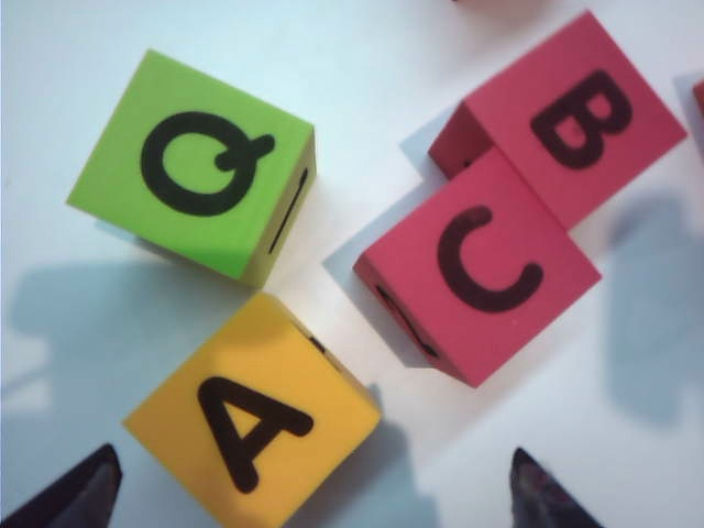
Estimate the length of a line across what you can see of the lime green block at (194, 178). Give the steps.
Actual size ≈ 4.9 cm
Edge pixels: (164, 246), (236, 89)
Size in the image = √((236 - 164)² + (246 - 89)²) = 173 px
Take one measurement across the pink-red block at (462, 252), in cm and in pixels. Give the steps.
Actual size ≈ 4.9 cm
Edge pixels: (422, 204), (533, 337)
Size in the image = √((533 - 422)² + (337 - 204)²) = 173 px
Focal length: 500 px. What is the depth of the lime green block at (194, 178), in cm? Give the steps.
Depth = focal length × actual size / size in the image = 500 × 4.9 / 173 = 14.2 cm
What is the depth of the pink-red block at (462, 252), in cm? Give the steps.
Depth = focal length × actual size / size in the image = 500 × 4.9 / 173 = 14.2 cm
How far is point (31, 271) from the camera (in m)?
0.18
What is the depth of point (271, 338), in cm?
13.6
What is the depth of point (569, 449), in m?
0.19
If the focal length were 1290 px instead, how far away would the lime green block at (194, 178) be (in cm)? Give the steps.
Depth = focal length × actual size / size in the image = 1290 × 4.9 / 173 = 36.5 cm
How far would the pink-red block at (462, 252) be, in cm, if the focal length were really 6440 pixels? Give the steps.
Depth = focal length × actual size / size in the image = 6440 × 4.9 / 173 = 182.4 cm
